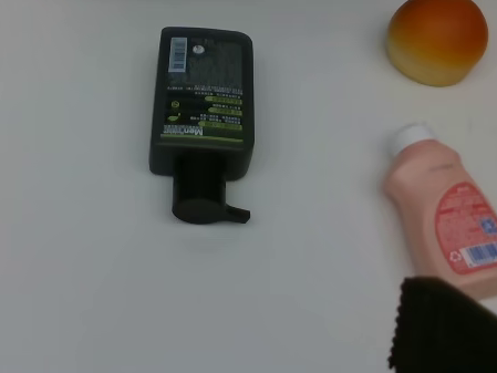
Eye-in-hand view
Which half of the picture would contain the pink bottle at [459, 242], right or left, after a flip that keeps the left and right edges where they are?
Right
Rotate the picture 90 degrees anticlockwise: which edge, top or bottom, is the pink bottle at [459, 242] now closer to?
Top
